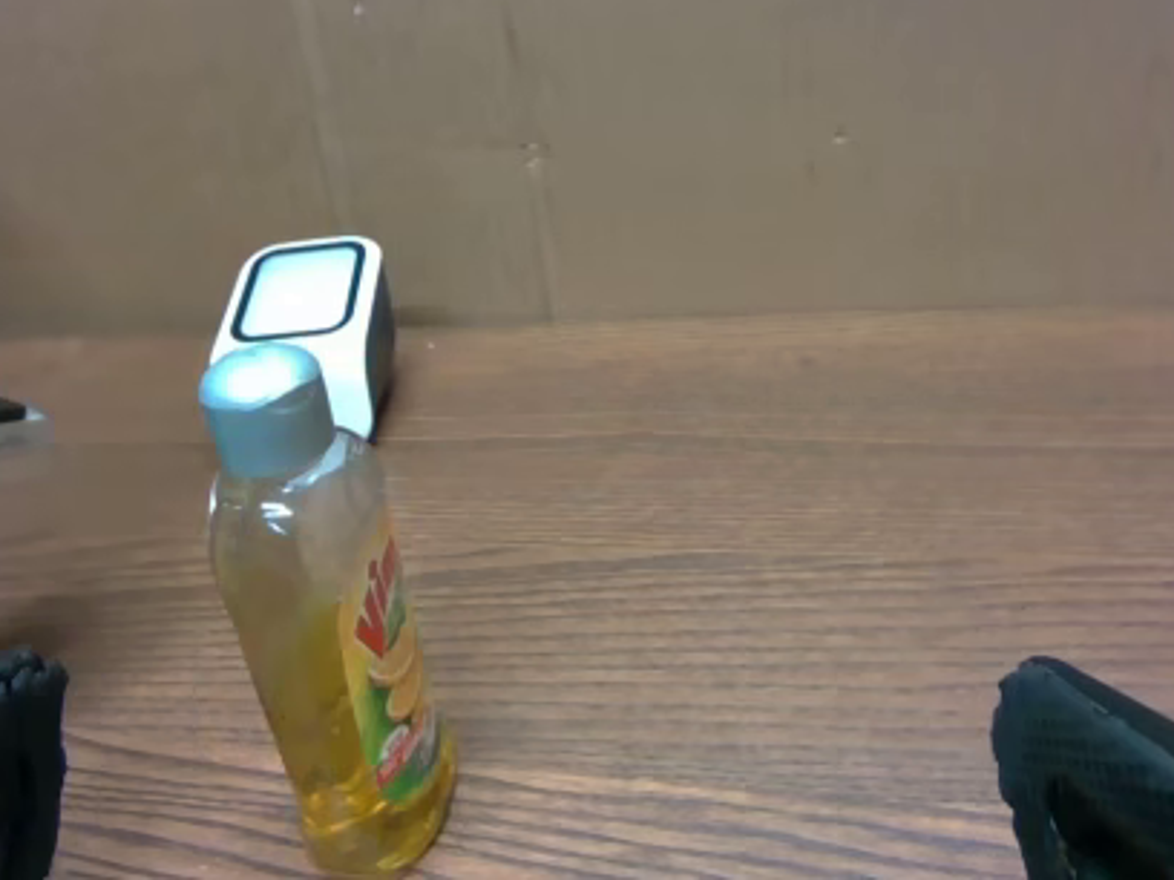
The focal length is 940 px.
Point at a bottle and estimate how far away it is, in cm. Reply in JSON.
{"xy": [303, 533], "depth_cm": 24.2}
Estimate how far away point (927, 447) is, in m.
0.455
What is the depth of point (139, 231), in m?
0.706
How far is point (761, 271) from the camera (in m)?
0.610
